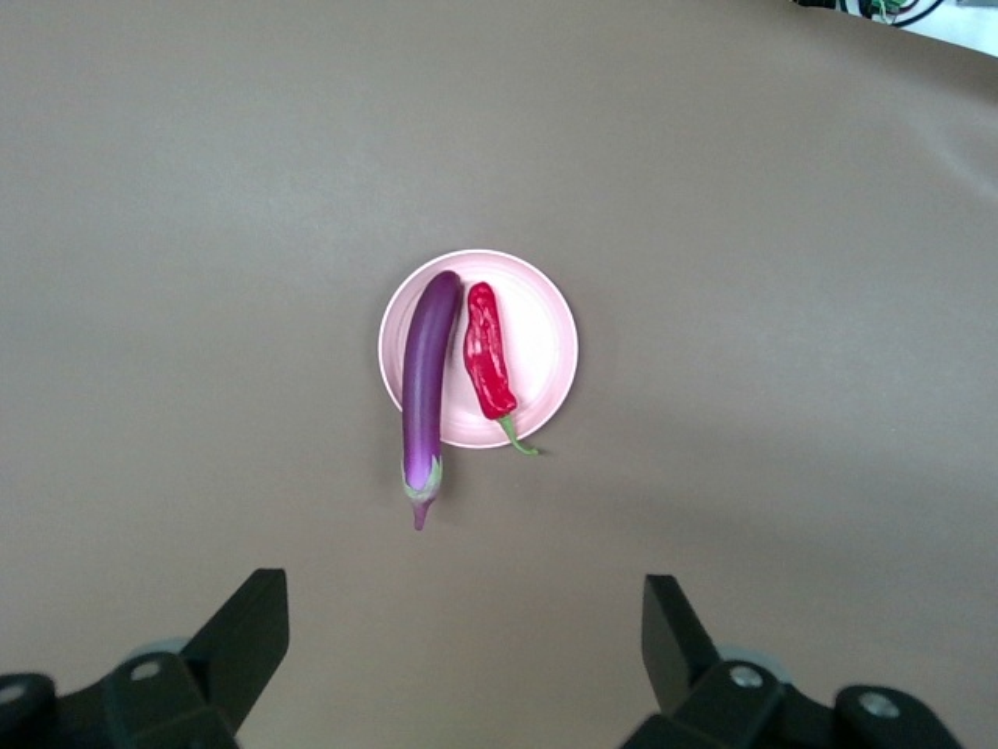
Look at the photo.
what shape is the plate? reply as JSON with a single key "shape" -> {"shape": "round"}
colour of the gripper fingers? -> black
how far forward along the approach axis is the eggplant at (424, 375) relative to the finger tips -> Moving straight along its axis, the tool tip reaches the level of the eggplant at (424, 375) after 41.3 cm.
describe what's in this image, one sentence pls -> A purple eggplant and a red chili pepper lie on a pink plate on a plain greyish-brown surface, with two black gripper fingers at the bottom of the view and a few cables in the top right corner.
